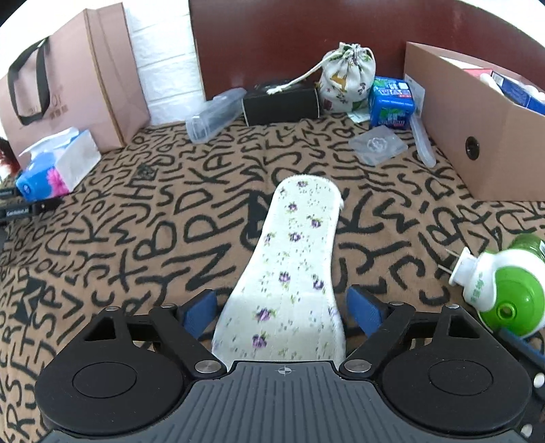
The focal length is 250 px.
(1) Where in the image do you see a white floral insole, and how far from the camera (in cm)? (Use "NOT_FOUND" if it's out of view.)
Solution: (293,269), 16.9 cm
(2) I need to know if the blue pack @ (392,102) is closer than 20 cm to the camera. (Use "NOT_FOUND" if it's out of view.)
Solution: No
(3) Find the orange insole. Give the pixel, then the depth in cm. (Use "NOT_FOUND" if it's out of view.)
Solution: NOT_FOUND
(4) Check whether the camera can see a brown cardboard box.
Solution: Yes
